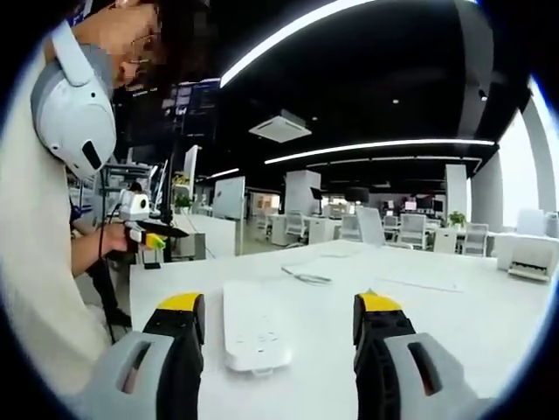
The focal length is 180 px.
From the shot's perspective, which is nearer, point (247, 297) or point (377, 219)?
point (247, 297)

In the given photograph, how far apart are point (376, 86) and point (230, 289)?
3076 millimetres

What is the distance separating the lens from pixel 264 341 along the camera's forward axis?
0.549 ft

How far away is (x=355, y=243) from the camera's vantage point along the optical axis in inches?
41.85

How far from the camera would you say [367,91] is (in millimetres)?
2186

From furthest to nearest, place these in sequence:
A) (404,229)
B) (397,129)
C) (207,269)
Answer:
(397,129) > (404,229) > (207,269)

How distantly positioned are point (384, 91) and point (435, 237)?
7.861 feet

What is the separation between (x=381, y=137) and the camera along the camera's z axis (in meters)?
3.618

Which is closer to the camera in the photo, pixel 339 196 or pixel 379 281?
pixel 379 281

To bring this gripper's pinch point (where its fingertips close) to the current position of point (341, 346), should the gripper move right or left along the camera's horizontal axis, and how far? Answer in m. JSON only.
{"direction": "right", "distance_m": 0.076}

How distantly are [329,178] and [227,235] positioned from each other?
183.20 inches

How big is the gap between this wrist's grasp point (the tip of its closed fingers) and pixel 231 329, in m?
0.123

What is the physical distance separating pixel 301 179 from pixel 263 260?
5167 mm

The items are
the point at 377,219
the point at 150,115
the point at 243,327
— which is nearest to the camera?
the point at 243,327

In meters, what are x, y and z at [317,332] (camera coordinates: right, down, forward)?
(0.059, 0.185, 0.235)

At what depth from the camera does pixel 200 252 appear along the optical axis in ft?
6.577

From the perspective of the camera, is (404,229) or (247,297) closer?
(247,297)

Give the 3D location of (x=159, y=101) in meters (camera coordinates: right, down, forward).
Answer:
(-0.656, -0.608, 0.718)

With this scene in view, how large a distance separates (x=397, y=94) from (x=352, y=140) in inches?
78.30

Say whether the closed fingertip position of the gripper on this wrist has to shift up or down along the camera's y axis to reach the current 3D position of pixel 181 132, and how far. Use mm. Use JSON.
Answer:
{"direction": "up", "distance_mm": 456}

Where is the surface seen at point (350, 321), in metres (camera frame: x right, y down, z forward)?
(0.124, 0.188, 0.261)

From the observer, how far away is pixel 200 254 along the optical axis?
2004 millimetres

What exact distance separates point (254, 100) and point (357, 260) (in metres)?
3.080

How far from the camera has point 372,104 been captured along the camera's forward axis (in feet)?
8.192

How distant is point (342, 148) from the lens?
4130 mm

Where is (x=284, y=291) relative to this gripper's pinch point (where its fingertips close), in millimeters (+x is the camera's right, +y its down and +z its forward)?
(1, 125, 264)

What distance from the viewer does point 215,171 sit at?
5.526 meters
